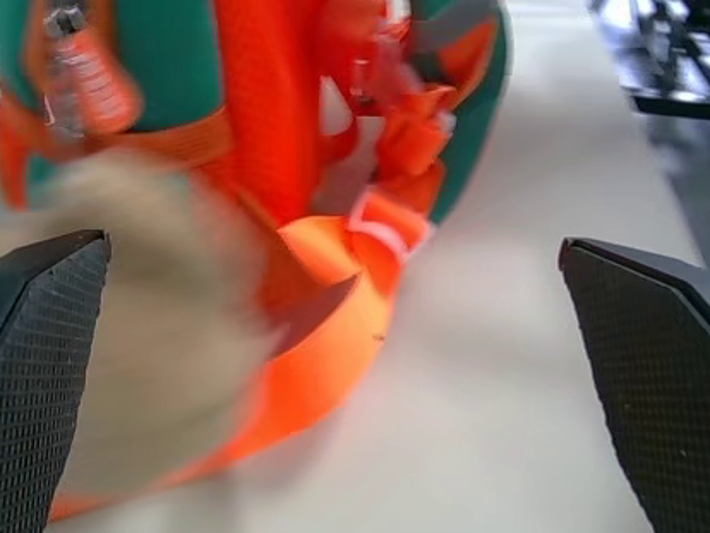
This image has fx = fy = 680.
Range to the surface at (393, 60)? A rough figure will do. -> 10 inches
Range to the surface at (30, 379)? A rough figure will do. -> 3 inches
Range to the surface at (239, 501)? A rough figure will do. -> 9 inches
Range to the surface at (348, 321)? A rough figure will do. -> 8 inches
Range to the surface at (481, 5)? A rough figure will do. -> 9 inches
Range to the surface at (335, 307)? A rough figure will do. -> 8 inches
